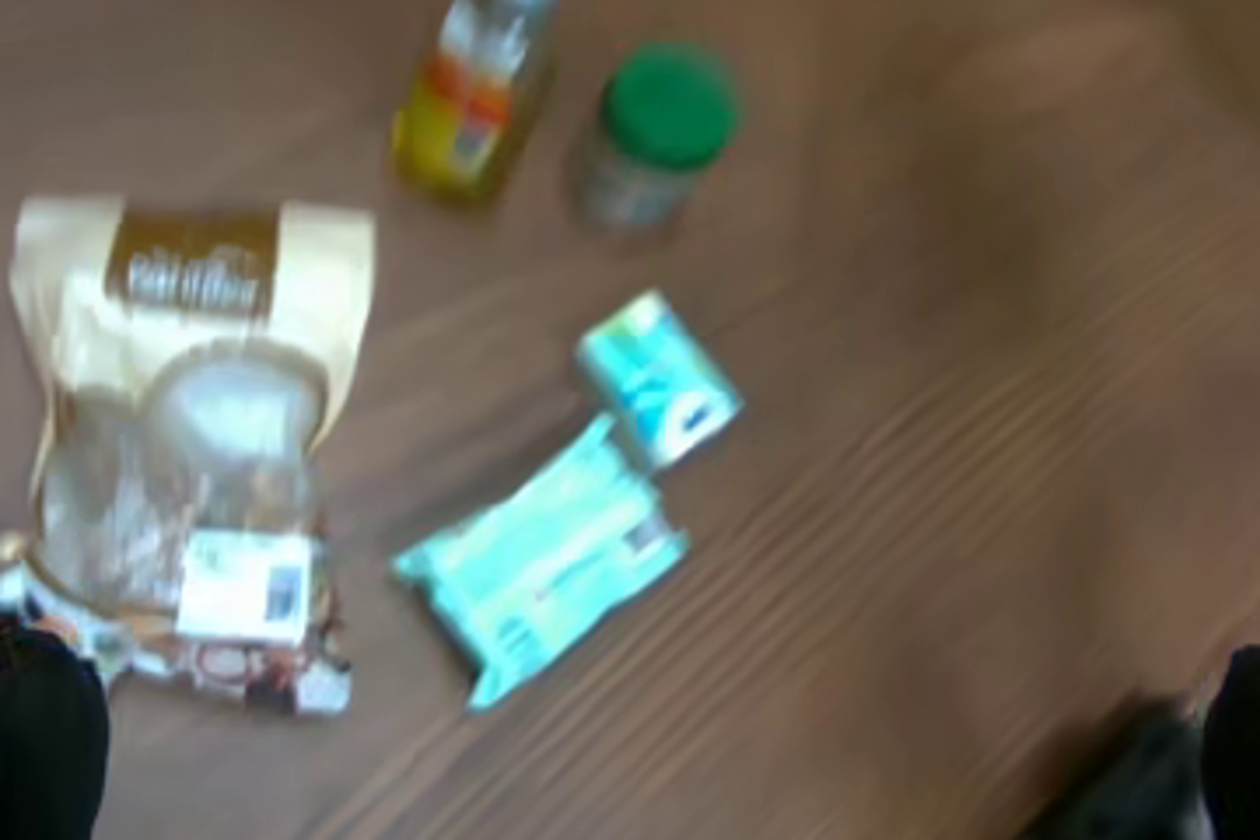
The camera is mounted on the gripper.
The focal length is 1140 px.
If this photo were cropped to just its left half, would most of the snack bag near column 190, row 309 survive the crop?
Yes.

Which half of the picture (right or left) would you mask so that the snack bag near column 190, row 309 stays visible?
Right.

